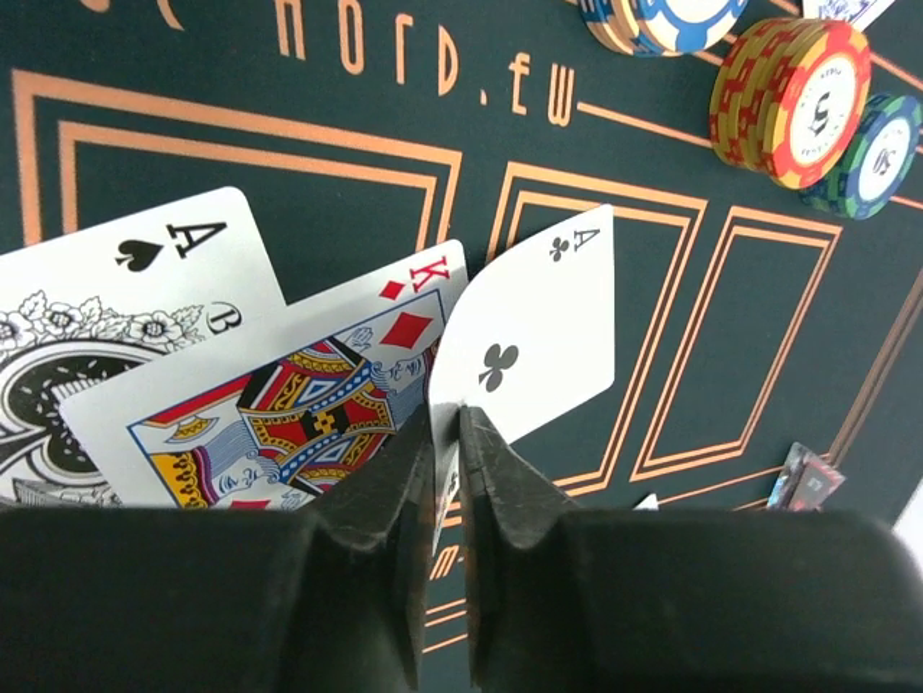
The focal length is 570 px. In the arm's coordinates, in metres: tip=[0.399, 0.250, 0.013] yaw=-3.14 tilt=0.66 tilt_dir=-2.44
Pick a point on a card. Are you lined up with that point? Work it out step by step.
Card: pixel (257, 417)
Going straight down, the gripper lands at: (447, 416)
Error right in the picture ≈ -0.047 m
Error up in the picture ≈ 0.014 m
Picture right, in the arm's axes = (cos(yaw), sin(yaw)) = (cos(-3.14), sin(-3.14)) = (-1.000, -0.002)
Picture up, in the arm's axes = (-sin(yaw), cos(yaw)) = (0.002, -1.000)
Move = error right * picture right + error up * picture up = -0.047 * (-1.000, -0.002) + 0.014 * (0.002, -1.000) = (0.047, -0.014) m
Target = tip + move = (0.399, 0.250) + (0.047, -0.014) = (0.446, 0.236) m
Distance to move = sqrt(0.047^2 + (-0.014)^2) = 0.049 m
Lined up (within 0.02 m)? 0.049 >= 0.02, so no
